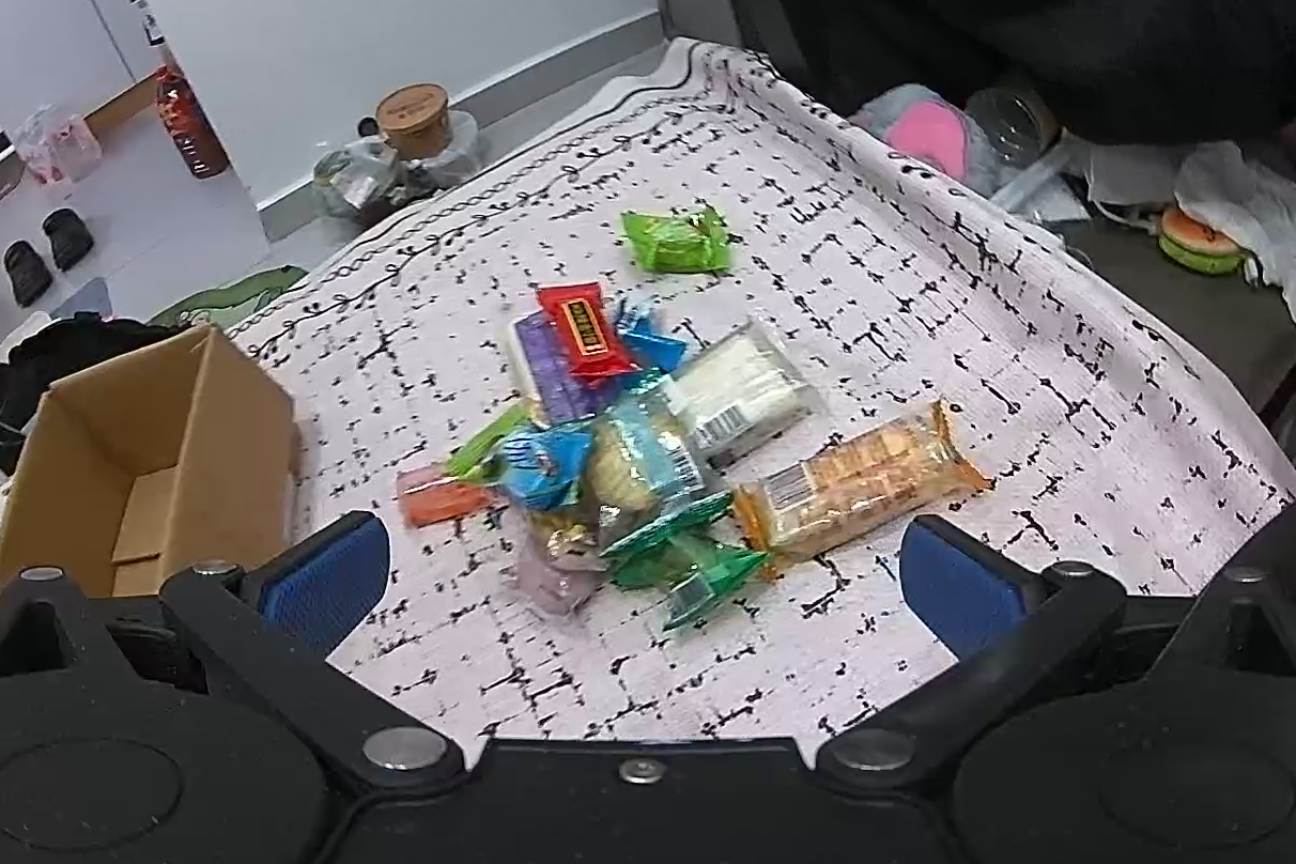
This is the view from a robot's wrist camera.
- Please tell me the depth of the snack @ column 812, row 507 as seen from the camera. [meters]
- Along the camera's viewing axis, the snack @ column 812, row 507 is 0.319 m out.
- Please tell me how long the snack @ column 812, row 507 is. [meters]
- Taking its longest dimension, the snack @ column 812, row 507 measures about 0.096 m.
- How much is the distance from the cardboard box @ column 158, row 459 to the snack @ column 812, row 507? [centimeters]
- distance from the cardboard box @ column 158, row 459 to the snack @ column 812, row 507 is roughly 40.4 cm
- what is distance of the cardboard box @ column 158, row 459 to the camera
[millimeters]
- The cardboard box @ column 158, row 459 sits 445 mm from the camera.
